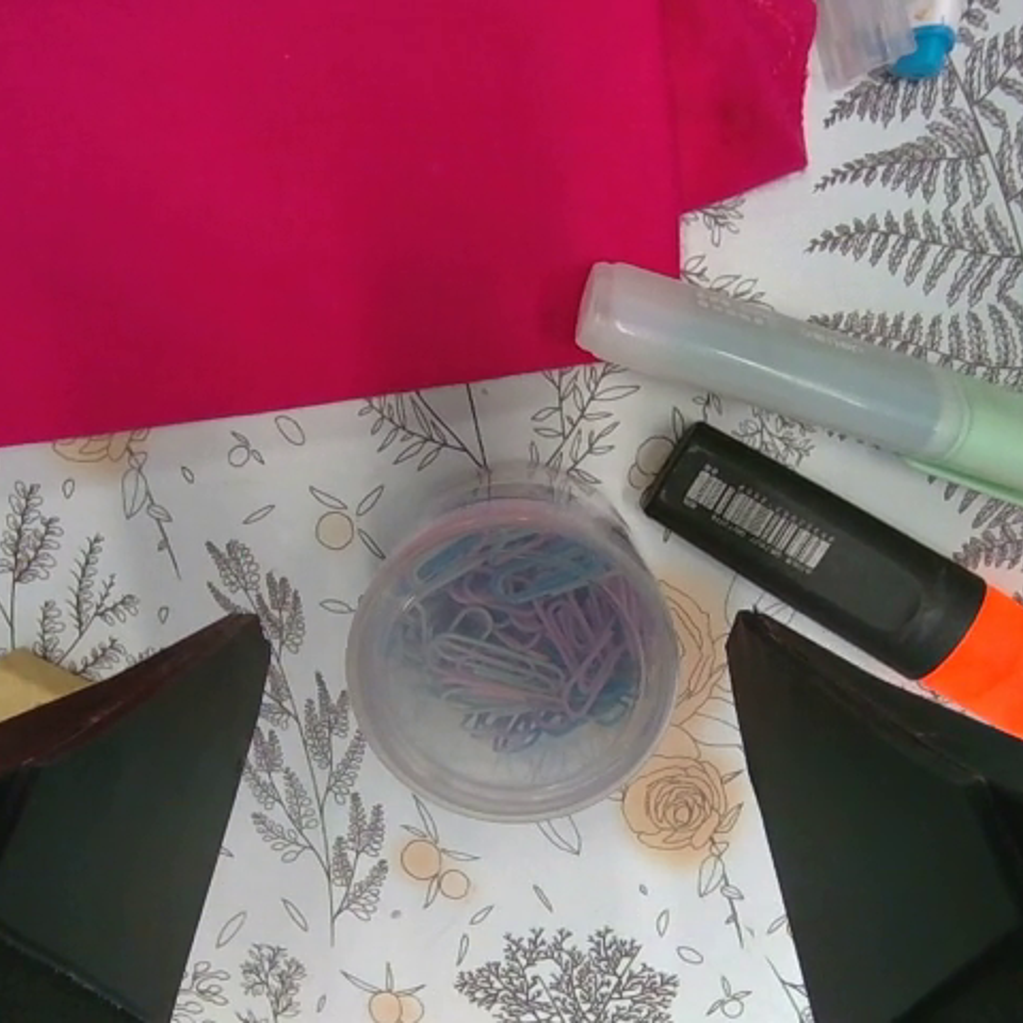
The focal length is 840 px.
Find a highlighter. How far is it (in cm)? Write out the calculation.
Position in the image: (900, 602)
Opposite edges: (842, 636), (903, 536)
Size in the image = sqrt((903 - 842)^2 + (636 - 536)^2) = 117 px
Actual size: about 2.5 cm
Distance = focal length * actual size / size in the image = 840 * 2.5 / 117 = 17.9 cm
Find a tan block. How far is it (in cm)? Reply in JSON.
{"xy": [20, 680], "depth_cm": 19.9}
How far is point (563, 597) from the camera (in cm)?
14.9
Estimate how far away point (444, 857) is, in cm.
21.6
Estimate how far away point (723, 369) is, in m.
0.160
